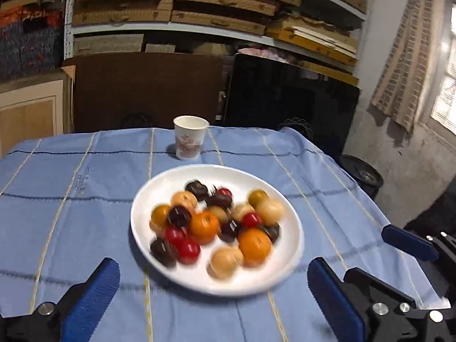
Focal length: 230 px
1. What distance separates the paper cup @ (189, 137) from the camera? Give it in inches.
18.0 in
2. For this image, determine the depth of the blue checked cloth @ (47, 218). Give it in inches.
12.1 in
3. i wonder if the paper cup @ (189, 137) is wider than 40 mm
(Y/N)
Y
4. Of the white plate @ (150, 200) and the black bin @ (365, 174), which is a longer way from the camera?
the black bin
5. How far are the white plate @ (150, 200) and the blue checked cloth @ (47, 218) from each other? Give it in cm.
18.2 cm
